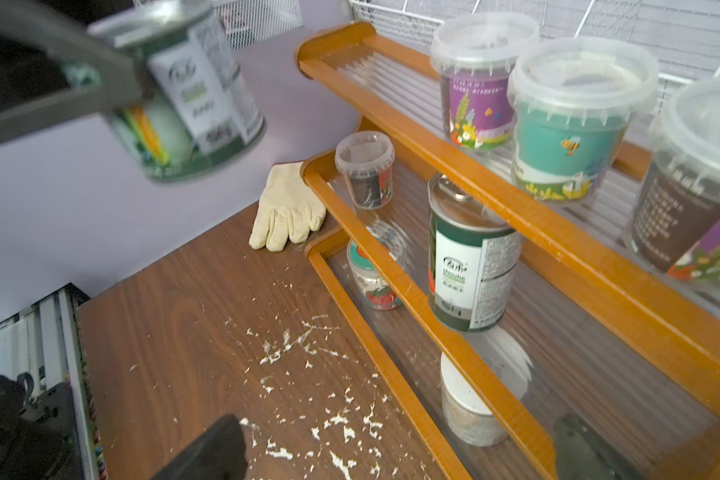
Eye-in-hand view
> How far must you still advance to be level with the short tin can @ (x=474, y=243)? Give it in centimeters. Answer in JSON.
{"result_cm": 13.6}
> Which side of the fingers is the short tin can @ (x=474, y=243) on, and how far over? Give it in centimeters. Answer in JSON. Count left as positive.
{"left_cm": -5.0}
